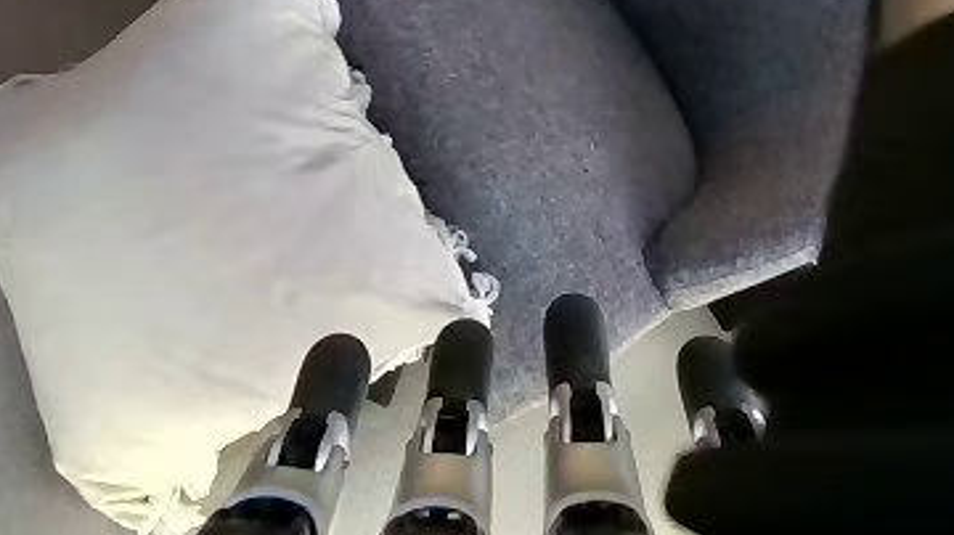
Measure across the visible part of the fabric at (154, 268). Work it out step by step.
Actual span ≈ 30.7 cm
Edges: (24, 353), (372, 129)
Span in the image = sqrt((372 - 24)^2 + (353 - 129)^2) = 414 px
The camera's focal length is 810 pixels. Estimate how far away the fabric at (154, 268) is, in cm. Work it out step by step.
Depth = focal length * actual span / span in the image = 810 * 30.7 / 414 = 60.1 cm
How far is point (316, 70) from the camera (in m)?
0.611
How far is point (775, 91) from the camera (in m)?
1.008
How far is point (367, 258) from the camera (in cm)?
57.3
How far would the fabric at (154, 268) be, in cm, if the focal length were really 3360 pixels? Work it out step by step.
Depth = focal length * actual span / span in the image = 3360 * 30.7 / 414 = 249.2 cm
